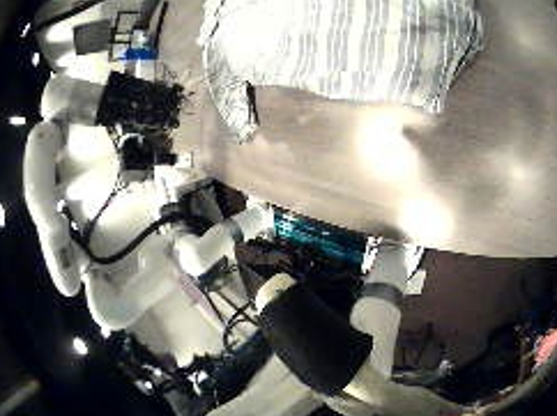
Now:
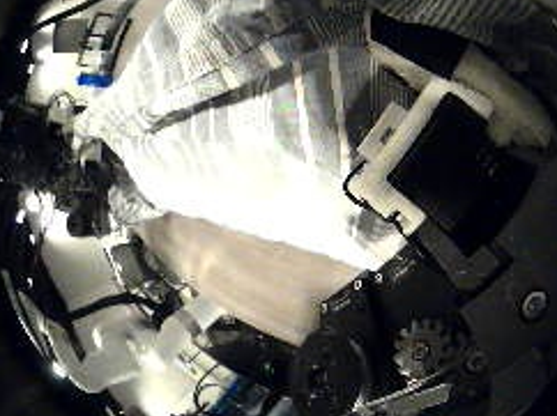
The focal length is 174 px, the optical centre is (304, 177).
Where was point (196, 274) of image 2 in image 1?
[247, 170]
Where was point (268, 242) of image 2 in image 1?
[310, 100]
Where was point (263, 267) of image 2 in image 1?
[306, 126]
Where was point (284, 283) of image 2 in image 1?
[322, 135]
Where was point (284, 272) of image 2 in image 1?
[322, 123]
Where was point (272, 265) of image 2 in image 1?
[313, 120]
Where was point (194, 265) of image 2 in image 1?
[246, 160]
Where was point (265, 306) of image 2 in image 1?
[307, 172]
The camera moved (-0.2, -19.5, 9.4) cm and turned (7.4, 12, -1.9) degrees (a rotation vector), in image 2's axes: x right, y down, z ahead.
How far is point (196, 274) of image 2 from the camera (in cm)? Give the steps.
Same point in image 1: (247, 170)
Lens distortion: too large to triangulate
Estimated depth: about 32.9 cm
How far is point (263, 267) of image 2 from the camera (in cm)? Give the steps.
Same point in image 1: (306, 126)
Lens distortion: too large to triangulate
Estimated depth: about 24.3 cm
